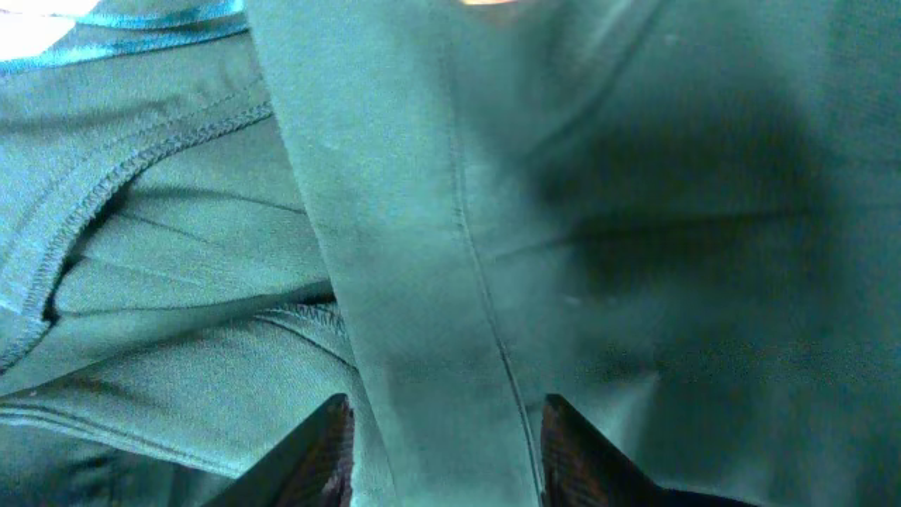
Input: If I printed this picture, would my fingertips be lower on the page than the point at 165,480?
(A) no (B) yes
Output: A
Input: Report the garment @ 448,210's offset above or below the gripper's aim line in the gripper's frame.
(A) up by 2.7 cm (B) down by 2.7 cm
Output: A
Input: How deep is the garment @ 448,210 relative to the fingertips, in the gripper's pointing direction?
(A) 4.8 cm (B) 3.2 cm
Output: A
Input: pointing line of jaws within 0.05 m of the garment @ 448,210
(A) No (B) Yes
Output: B
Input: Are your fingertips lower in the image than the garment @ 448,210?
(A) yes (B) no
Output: A
